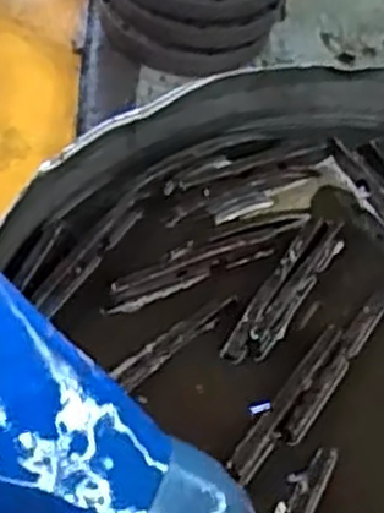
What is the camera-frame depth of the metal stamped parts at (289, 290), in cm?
63.0
